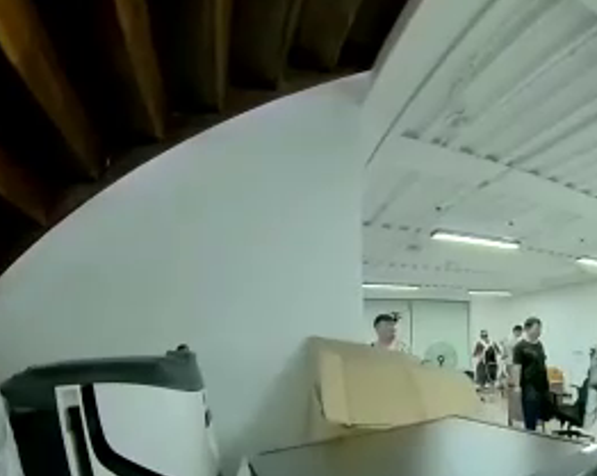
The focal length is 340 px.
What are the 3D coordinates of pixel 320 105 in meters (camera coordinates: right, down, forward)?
(0.075, -0.646, 1.826)

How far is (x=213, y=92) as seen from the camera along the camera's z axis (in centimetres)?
150.8

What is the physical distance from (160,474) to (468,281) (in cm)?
446.2

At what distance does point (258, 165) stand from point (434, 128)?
4.446 feet

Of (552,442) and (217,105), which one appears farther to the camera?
(217,105)

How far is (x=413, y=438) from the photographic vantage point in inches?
25.36

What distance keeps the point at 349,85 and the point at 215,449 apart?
174.0cm

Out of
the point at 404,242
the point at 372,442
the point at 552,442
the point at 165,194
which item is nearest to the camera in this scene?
the point at 552,442

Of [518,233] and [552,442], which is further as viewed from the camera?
[518,233]

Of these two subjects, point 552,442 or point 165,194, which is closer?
point 552,442

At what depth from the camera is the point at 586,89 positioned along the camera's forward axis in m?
1.609

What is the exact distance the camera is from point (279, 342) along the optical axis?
152.8 centimetres

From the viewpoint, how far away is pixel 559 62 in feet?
5.016

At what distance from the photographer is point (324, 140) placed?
5.947 feet

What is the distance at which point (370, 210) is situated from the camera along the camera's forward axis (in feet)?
12.683

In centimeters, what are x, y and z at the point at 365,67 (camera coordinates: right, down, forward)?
(26.9, -86.1, 178.9)

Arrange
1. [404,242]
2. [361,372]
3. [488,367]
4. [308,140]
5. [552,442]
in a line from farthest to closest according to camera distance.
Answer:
[404,242]
[488,367]
[308,140]
[361,372]
[552,442]

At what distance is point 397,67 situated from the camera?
5.285 ft

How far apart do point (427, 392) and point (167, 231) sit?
117.9cm

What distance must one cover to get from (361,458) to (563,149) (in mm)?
2695

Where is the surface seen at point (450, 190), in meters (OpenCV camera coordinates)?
(1.353, -0.516, 3.162)

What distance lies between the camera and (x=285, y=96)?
176.5 cm

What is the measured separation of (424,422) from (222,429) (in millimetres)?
924
